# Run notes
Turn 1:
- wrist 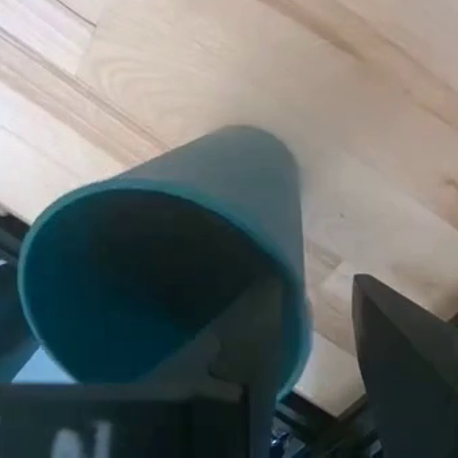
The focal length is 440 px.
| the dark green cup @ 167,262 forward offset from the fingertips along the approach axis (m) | 0.046 |
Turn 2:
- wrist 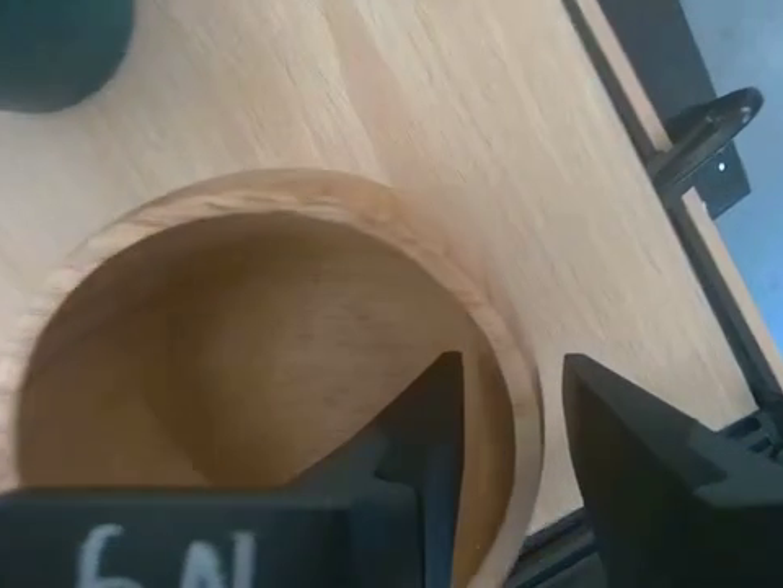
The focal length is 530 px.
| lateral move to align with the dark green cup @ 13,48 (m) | left by 0.099 |
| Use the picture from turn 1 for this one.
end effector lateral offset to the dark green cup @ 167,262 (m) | left by 0.051 |
